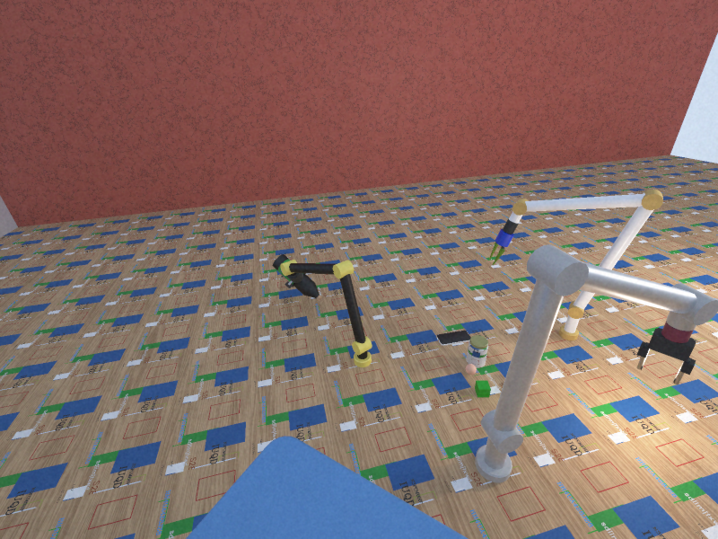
camera proximity the spot at pixel (514, 390) vs the cube at (482, 388): the spot at pixel (514, 390)
measured distance the jar at (477, 350) to the cube at (482, 388): 0.16 meters
range to the spot at pixel (367, 354): 1.50 meters
point-to-point distance the spot at pixel (698, 368)–the phone at (453, 338): 0.97 meters
